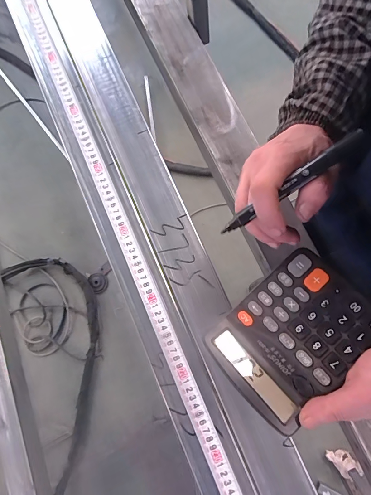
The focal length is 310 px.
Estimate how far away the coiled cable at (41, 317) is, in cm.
132.8
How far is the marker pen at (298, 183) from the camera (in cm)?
27.0
